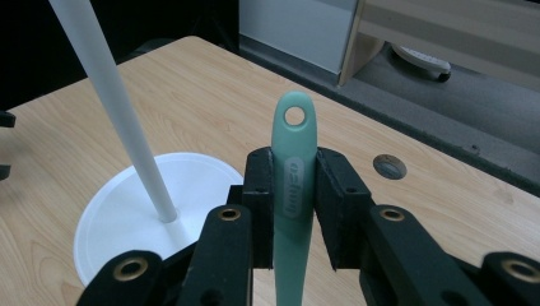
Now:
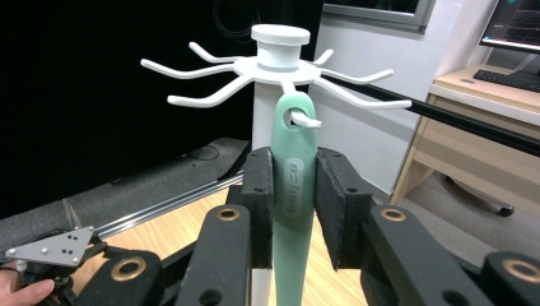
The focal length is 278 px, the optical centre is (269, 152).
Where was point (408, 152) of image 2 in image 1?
[352, 23]
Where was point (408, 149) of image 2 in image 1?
[351, 20]
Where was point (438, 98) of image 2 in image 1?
out of view
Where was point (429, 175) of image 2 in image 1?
[377, 53]
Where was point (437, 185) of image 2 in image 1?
[383, 62]
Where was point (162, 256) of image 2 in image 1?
[66, 124]
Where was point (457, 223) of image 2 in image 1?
[401, 94]
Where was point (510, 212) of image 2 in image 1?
[446, 77]
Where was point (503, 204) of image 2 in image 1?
[442, 70]
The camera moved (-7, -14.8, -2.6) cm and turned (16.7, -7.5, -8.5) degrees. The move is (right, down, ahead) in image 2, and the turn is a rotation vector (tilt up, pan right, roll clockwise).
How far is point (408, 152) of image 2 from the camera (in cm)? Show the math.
In image 1: (352, 23)
Lens distortion: small
Corrected for the turn = (352, 23) rotated by (-16.7, 7.5, 8.5) degrees = (397, 123)
Disparity in y = 123 - 152 = -29 px
Pixels from centre = 123 - 152 = -29 px
Depth = (focal length * move down - pixels from centre * move ahead) / disparity = (278 * (-14.8) - (-29) * (-2.6)) / (-29) = (-4114.4 - 75.4) / (-29) = -4189.8 / (-29) = 144.5 cm
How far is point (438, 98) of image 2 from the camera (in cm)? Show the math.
In image 1: out of view, so can't triangulate
Depth by eye ≈ 125.0 cm
